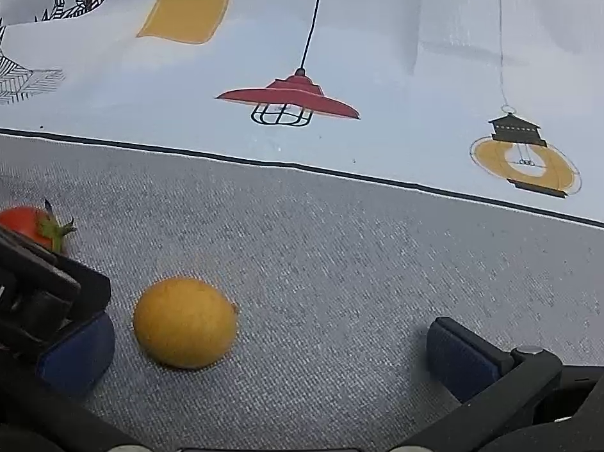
### Which way would a fan aimed from the red fruit near (32, 221) at the round yellow-brown fruit near (185, 322) push the air, right or left as seen by the camera?
right

### If the round yellow-brown fruit near (185, 322) is dragged toward the red fruit near (32, 221), which side of the round yellow-brown fruit near (185, 322) leads, right or left?
left

